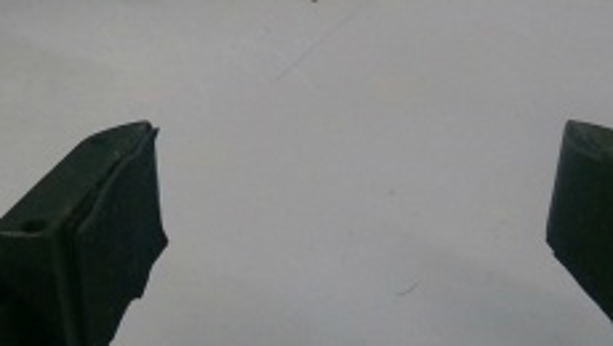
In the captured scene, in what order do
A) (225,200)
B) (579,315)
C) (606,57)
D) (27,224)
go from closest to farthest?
1. (27,224)
2. (579,315)
3. (225,200)
4. (606,57)

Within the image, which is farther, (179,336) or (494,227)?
(494,227)

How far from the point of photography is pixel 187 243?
18.8 cm

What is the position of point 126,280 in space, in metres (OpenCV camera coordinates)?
(-0.026, 0.016, 0.086)

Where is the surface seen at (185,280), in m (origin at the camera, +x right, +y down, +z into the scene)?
(-0.036, 0.032, 0.177)

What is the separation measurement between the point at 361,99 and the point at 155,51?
0.368 feet

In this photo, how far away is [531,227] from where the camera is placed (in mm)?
182

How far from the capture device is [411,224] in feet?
0.61

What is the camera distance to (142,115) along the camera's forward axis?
0.24 metres

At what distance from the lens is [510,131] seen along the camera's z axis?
8.52 inches

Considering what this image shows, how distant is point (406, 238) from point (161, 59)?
6.27 inches

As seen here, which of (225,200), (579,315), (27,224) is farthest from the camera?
(225,200)

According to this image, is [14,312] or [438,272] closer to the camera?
[14,312]

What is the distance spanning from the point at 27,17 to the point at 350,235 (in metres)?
0.25

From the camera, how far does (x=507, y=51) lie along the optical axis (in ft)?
0.85

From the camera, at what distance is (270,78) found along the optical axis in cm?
25.7

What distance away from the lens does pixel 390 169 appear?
207mm

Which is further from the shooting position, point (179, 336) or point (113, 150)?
point (179, 336)

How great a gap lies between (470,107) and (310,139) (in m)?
0.07

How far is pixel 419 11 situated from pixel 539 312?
0.591 feet

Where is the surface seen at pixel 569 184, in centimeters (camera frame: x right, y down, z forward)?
(4.3, 0.2, 9.4)

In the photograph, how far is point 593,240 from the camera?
3.52 inches

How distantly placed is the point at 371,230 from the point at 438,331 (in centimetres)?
4.1
